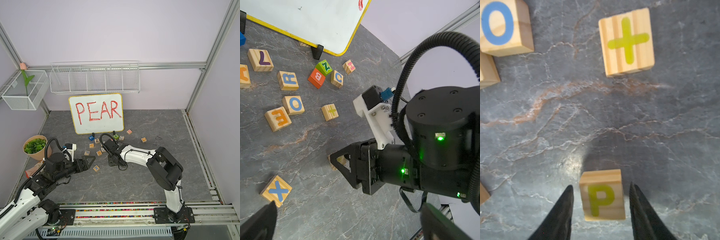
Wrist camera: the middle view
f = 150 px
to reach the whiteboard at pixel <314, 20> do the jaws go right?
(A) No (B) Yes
A
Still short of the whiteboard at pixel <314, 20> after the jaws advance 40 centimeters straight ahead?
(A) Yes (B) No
B
